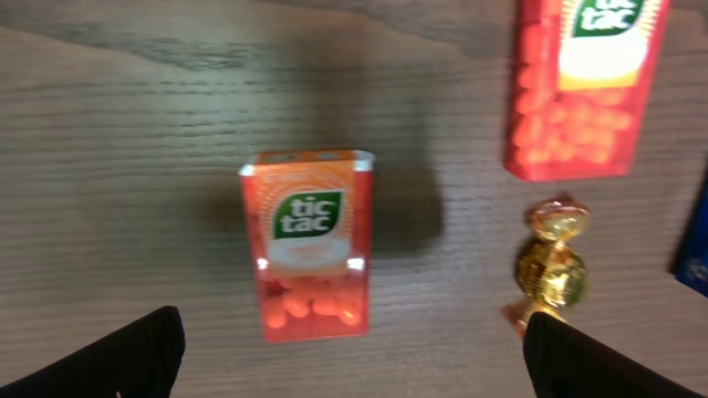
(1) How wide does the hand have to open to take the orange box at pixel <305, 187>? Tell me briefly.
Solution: 38 mm wide.
